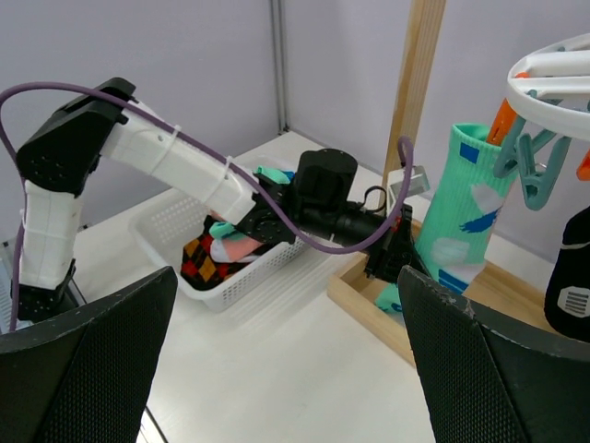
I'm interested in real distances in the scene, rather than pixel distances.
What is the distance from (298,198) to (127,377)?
1.204 ft

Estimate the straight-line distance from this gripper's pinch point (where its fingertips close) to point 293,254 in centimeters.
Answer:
54.8

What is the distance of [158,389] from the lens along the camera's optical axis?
0.537m

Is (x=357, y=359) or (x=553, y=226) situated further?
(x=553, y=226)

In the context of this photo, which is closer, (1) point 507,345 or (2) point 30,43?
(1) point 507,345

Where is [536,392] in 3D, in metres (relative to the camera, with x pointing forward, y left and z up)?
(0.067, -0.045, -0.031)

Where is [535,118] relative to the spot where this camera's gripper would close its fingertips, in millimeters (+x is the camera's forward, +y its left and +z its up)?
(109, -177, 96)

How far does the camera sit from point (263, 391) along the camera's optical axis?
1.744ft

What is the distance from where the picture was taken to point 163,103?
0.873 meters

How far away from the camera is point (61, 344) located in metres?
0.076

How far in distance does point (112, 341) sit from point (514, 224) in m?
0.828

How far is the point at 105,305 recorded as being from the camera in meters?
0.101

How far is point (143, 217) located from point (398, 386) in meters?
0.529

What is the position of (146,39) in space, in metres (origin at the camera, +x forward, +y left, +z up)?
(0.772, 0.321, 0.400)

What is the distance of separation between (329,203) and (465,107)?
439 mm

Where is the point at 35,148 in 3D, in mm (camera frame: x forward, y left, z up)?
(364, 264, 78)

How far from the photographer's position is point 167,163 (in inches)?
15.88

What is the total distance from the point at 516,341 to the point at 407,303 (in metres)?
0.064

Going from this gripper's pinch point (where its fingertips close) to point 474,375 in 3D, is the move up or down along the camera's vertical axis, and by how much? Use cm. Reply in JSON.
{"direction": "down", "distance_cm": 1.7}

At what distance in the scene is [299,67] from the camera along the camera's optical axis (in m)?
1.003

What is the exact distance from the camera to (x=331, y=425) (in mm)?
495

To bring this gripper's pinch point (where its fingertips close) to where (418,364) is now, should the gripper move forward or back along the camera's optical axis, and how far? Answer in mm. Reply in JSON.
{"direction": "back", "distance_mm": 21}

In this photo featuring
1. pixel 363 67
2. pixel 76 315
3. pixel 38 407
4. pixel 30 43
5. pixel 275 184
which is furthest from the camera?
pixel 363 67

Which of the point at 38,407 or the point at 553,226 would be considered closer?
the point at 38,407

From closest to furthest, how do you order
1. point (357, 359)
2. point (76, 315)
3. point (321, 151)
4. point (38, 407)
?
point (38, 407) → point (76, 315) → point (321, 151) → point (357, 359)

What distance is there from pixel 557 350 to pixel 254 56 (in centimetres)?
104.2

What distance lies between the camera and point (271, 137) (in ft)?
3.862
